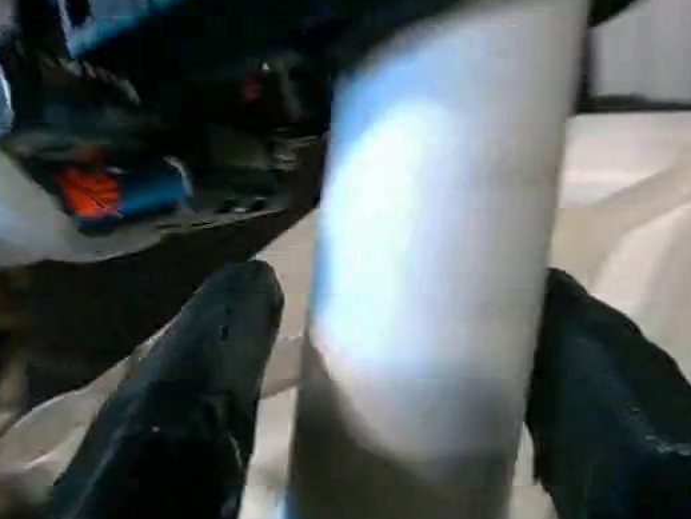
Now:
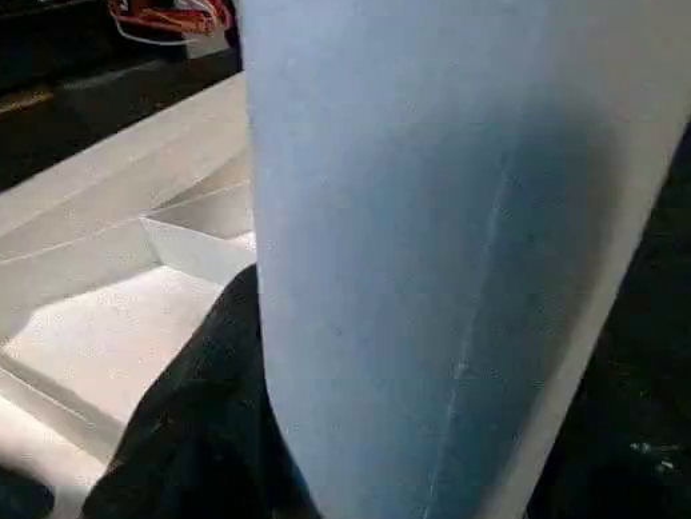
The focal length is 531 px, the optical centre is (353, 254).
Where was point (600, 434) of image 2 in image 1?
on the gripper
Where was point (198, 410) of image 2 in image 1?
on the gripper
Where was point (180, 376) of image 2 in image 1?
on the gripper
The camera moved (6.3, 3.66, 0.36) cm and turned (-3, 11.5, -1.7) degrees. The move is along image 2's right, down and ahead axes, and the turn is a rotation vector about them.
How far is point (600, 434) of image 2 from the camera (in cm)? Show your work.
Match in image 1: it moves with the camera, so can't triangulate
Depth ≈ 6.4 cm
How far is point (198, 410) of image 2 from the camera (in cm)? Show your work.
Match in image 1: it moves with the camera, so can't triangulate
Depth ≈ 6.4 cm
